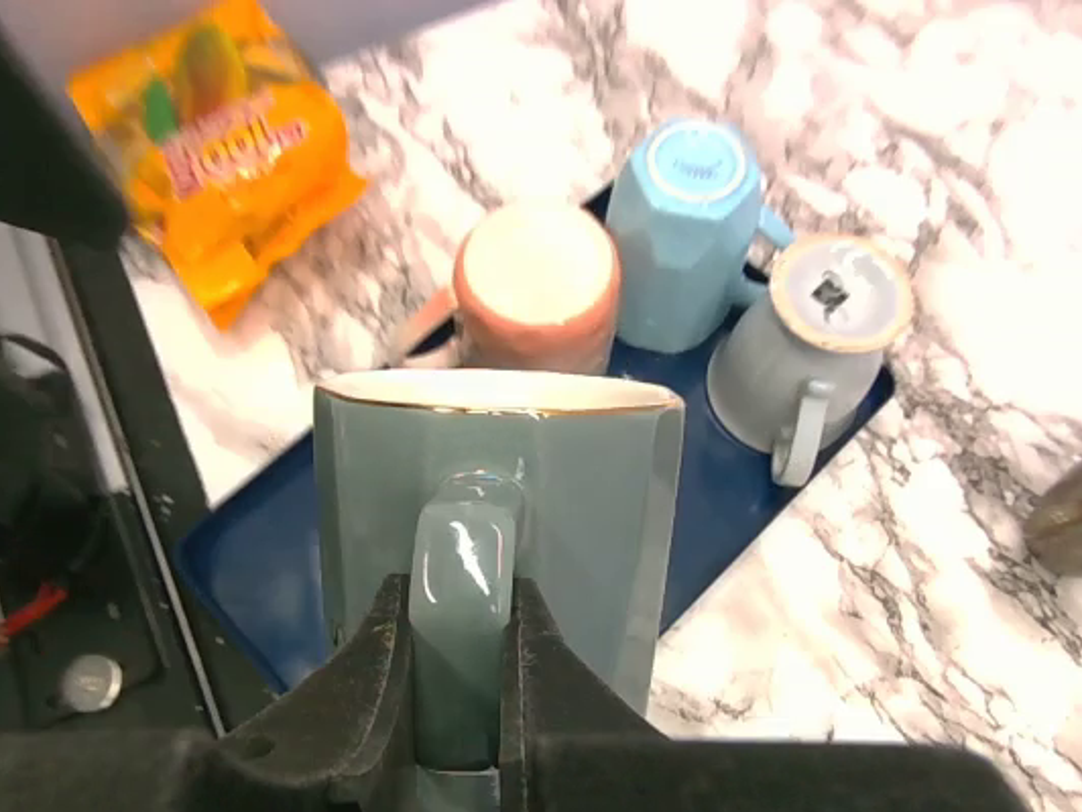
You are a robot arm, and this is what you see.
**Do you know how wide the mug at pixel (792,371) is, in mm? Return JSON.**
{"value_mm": 70}

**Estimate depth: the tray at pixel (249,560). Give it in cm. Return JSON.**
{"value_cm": 43.2}

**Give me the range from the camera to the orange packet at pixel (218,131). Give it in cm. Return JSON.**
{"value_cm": 44.9}

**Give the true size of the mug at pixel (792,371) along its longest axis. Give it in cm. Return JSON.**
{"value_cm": 11.8}

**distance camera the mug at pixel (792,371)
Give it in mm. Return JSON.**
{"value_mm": 387}

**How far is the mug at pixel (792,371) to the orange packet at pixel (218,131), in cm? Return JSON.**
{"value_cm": 34.1}

